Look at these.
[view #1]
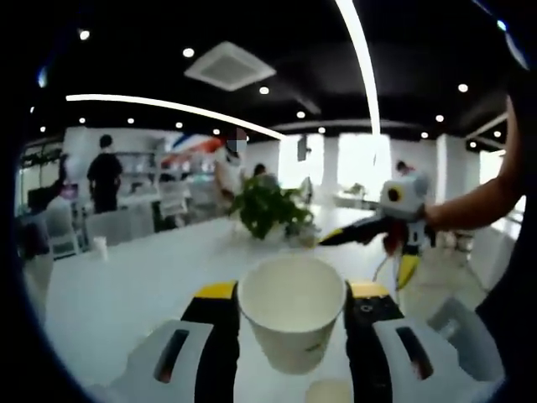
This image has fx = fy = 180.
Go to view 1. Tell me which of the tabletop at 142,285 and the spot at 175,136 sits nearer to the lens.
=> the tabletop at 142,285
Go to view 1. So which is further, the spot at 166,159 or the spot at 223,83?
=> the spot at 166,159
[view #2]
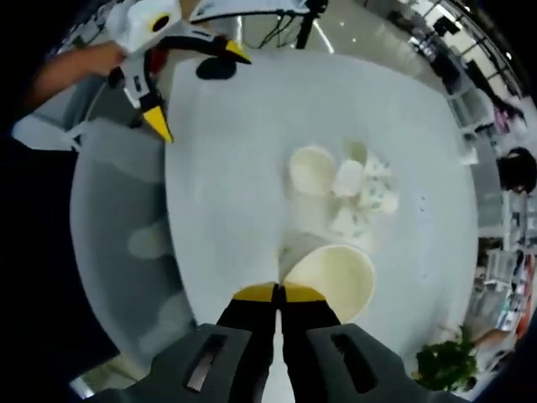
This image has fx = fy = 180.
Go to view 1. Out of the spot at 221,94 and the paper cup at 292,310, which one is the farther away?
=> the spot at 221,94
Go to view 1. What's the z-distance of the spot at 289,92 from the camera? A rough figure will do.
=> about 3.2 m
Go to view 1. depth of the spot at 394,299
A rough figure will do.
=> about 0.4 m
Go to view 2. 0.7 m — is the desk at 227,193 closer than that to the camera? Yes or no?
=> yes
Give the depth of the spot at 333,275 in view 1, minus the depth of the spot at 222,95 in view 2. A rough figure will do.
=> -0.2 m
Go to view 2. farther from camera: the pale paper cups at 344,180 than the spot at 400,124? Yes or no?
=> no
